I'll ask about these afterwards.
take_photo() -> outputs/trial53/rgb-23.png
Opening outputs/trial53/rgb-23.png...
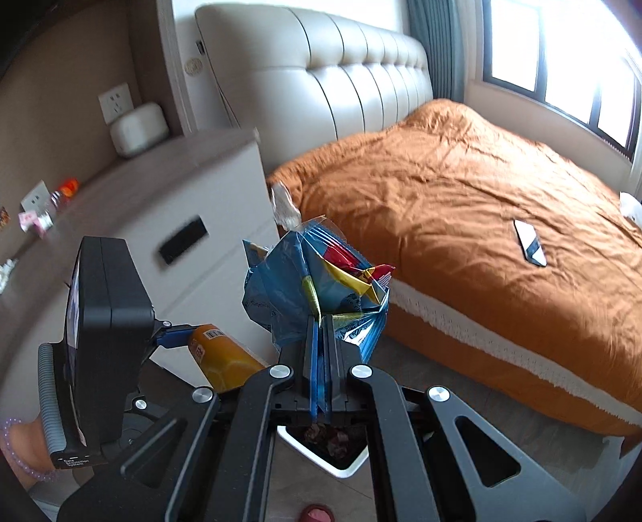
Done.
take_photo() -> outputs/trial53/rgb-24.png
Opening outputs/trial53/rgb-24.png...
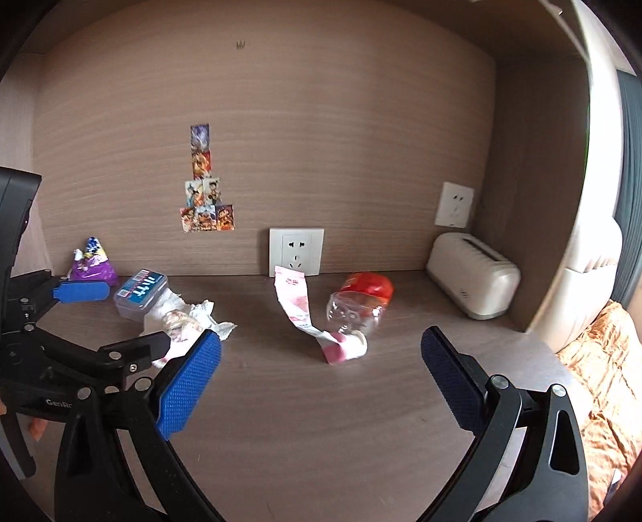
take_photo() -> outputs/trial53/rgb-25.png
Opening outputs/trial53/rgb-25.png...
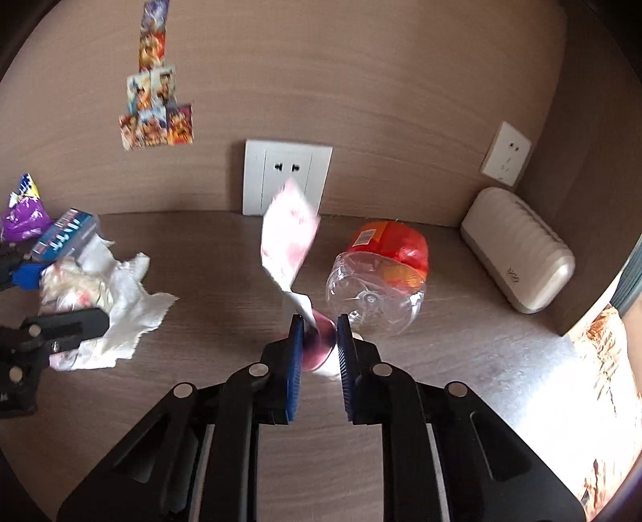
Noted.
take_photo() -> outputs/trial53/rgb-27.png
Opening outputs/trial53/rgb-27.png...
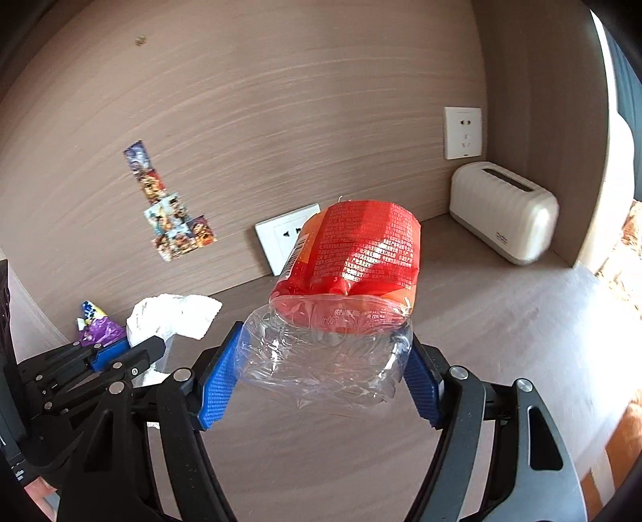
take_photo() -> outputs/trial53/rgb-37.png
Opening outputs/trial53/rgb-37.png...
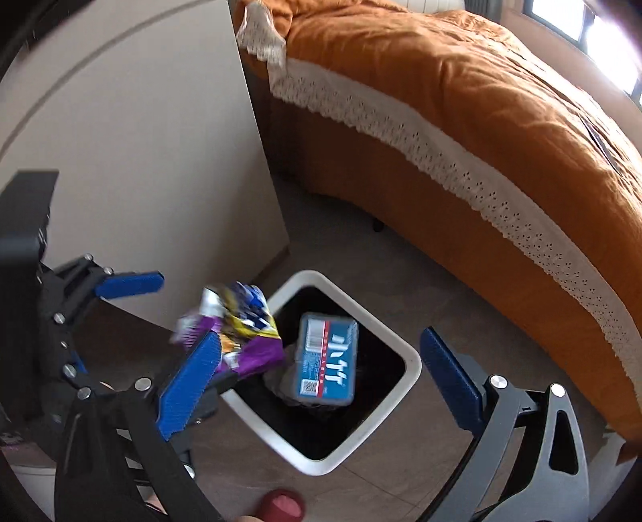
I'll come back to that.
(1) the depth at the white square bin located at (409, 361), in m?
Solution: 0.270 m
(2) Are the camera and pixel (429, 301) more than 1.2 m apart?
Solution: No
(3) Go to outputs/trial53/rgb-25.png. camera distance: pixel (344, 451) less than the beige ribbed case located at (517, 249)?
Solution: Yes
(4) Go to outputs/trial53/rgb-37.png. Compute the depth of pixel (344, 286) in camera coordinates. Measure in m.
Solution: 0.631 m
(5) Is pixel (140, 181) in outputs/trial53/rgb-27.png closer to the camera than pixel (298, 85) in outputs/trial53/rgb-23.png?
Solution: Yes
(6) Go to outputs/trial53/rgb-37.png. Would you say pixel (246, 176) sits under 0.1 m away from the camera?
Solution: No
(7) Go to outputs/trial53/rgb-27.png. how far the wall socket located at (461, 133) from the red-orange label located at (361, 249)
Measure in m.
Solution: 0.347 m
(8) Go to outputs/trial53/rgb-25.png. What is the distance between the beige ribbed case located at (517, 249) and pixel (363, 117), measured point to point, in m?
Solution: 0.235 m
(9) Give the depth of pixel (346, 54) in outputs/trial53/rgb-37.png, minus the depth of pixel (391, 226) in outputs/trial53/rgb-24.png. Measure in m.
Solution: -0.142 m
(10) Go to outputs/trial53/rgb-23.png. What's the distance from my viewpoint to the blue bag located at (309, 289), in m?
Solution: 0.127 m
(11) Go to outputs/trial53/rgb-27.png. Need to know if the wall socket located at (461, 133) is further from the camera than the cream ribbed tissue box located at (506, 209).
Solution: Yes
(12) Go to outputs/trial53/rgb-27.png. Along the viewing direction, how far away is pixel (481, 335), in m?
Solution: 0.211 m
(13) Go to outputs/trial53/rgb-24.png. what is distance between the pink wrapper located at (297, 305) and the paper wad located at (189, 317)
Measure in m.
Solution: 0.135 m
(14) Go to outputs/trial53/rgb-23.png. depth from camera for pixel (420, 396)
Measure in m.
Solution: 0.070 m
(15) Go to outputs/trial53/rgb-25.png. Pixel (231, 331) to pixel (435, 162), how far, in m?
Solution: 0.282 m
